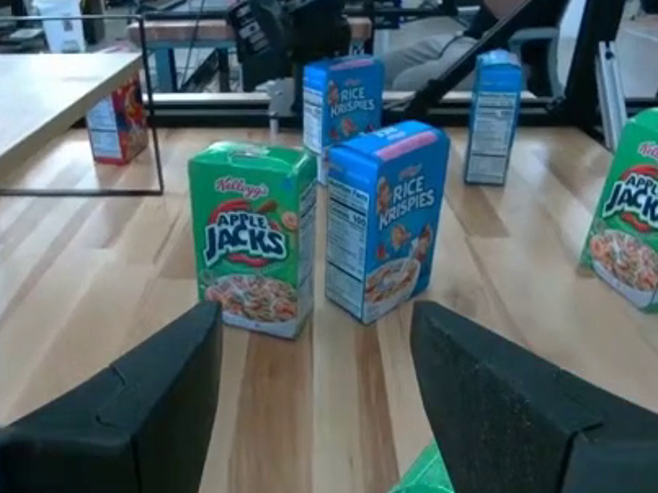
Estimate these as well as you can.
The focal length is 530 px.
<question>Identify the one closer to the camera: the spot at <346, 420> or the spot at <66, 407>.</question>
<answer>the spot at <66, 407></answer>
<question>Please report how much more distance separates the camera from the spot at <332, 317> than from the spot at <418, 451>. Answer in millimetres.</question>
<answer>approx. 93 mm</answer>
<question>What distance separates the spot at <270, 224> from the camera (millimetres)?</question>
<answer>approx. 316 mm</answer>
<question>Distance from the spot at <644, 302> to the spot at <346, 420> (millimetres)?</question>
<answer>approx. 238 mm</answer>
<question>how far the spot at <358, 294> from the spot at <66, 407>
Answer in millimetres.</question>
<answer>approx. 305 mm</answer>
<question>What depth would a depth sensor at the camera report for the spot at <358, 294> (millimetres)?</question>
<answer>approx. 361 mm</answer>
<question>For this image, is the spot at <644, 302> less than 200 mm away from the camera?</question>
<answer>no</answer>
